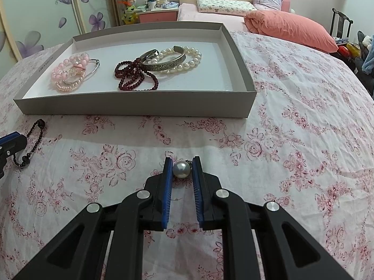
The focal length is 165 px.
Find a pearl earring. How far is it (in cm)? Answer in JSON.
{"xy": [182, 169], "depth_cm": 11.7}
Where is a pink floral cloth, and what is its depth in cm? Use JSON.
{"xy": [303, 135], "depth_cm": 14.1}
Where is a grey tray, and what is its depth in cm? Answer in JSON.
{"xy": [134, 106], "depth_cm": 14.9}
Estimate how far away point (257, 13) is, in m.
0.937
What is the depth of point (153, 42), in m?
0.274
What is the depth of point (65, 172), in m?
0.121
